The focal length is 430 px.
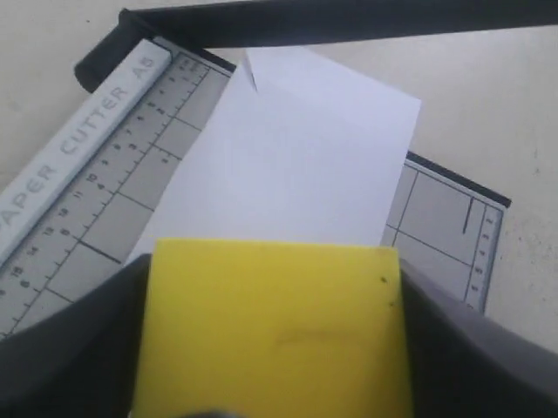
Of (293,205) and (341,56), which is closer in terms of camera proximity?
(293,205)

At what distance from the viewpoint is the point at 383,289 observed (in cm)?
9.9

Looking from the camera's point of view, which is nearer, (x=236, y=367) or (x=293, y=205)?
(x=236, y=367)

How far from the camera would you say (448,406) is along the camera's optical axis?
63 millimetres

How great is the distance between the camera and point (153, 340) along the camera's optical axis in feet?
0.276

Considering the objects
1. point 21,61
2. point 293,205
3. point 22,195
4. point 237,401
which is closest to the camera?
point 237,401

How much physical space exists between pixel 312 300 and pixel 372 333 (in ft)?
0.053

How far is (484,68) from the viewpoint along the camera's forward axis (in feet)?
1.100

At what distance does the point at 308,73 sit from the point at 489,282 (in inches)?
6.14

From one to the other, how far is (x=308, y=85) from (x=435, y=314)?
0.650 ft

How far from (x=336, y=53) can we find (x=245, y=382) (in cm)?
27.7

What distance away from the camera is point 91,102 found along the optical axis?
21.5cm

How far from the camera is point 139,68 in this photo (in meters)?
0.231

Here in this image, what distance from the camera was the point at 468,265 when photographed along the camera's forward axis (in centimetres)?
21.7

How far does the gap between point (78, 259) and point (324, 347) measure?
0.454 ft

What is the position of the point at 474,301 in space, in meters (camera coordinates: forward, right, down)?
(0.208, 0.095, 0.054)

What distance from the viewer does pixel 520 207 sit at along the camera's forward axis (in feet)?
0.925

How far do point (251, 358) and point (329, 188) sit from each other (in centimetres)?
14.6

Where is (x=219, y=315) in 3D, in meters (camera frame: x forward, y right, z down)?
(0.093, -0.013, 0.027)

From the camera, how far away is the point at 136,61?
9.16 inches

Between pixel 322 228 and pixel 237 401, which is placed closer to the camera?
pixel 237 401

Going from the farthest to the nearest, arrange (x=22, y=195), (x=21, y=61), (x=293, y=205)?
(x=21, y=61) → (x=293, y=205) → (x=22, y=195)

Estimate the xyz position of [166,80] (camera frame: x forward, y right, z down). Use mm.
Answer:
(239, -62, -61)
